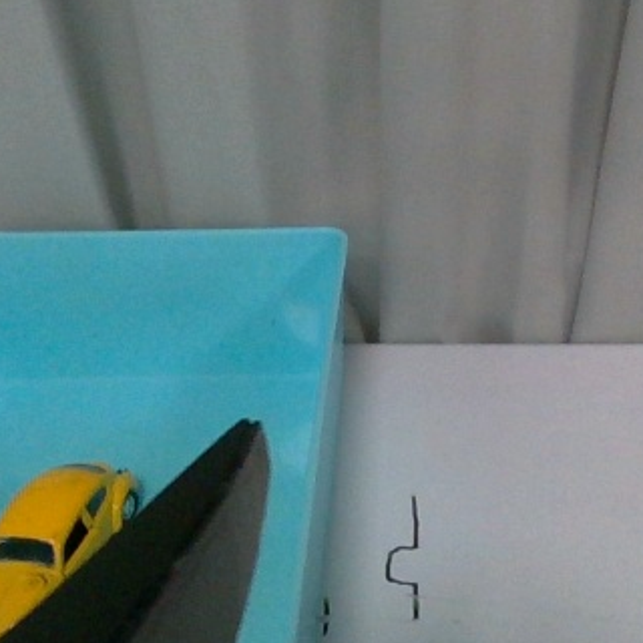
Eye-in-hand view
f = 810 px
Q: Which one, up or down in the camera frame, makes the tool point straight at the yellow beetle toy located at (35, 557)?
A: Down.
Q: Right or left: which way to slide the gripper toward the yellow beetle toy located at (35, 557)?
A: My answer: left.
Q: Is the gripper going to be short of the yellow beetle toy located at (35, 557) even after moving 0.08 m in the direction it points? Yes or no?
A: Yes
